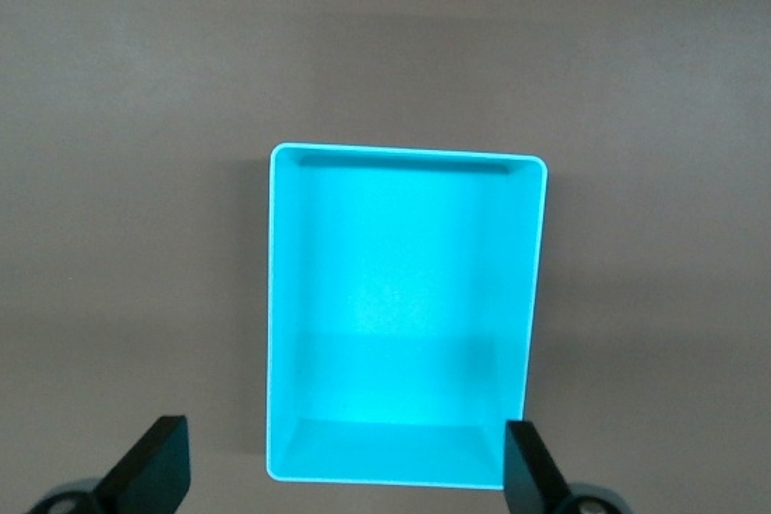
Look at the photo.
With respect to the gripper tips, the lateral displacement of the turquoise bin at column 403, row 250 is 3.1 centimeters right.
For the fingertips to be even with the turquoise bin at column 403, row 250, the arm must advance 37.7 centimeters.
